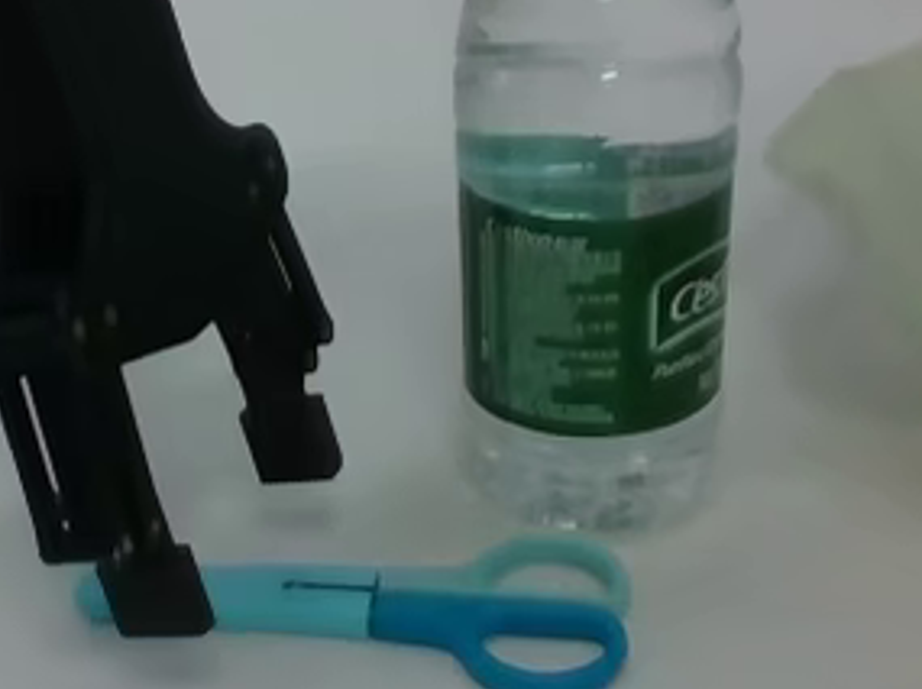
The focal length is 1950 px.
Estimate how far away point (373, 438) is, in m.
0.495
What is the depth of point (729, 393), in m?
0.500
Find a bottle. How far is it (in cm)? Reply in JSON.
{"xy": [603, 27], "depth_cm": 39.6}
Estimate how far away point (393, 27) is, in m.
0.747
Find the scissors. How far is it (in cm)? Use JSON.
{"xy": [444, 609], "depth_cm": 42.5}
